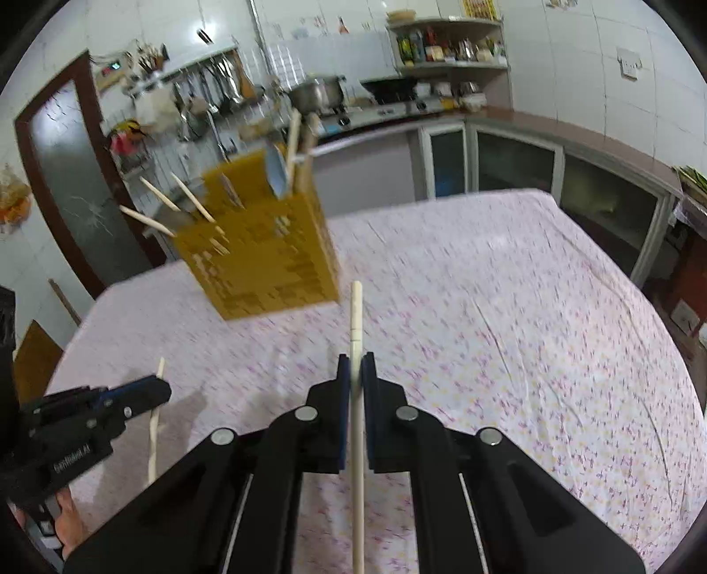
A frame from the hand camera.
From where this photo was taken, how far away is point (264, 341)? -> roughly 26.9 cm
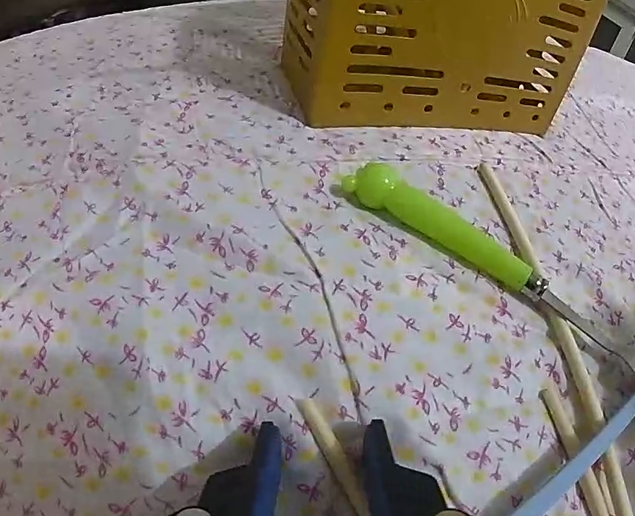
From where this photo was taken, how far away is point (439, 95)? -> roughly 21.5 cm
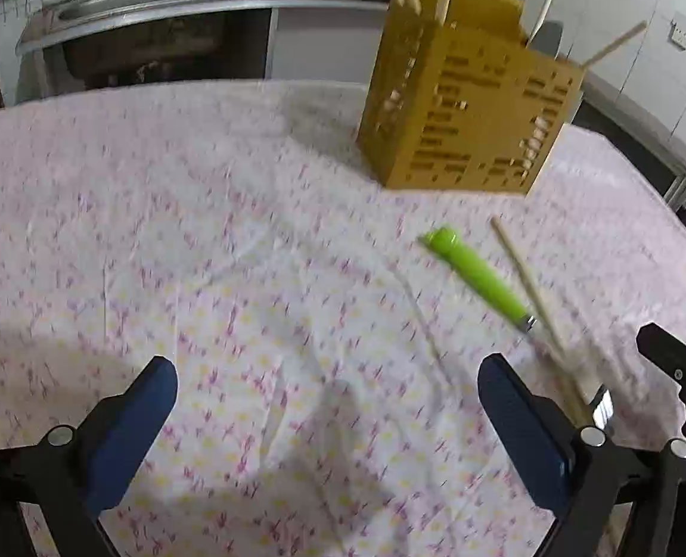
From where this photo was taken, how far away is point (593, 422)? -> roughly 16.7 cm
